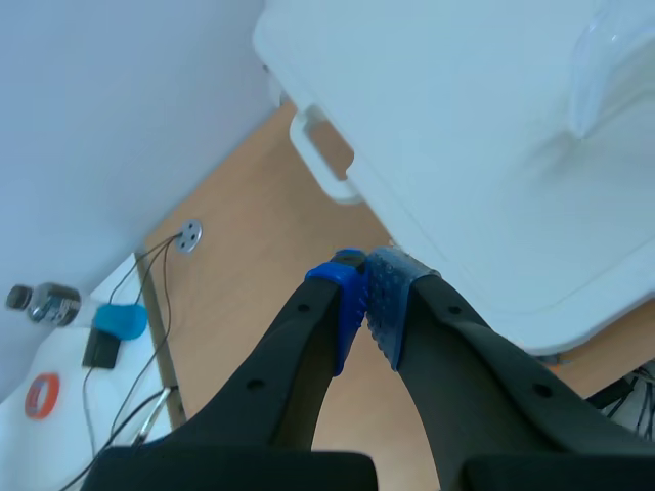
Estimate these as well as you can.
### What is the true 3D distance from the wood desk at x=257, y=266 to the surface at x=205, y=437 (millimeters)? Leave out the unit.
633

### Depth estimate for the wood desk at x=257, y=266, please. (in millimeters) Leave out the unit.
684

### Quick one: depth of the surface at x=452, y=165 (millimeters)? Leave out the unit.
318

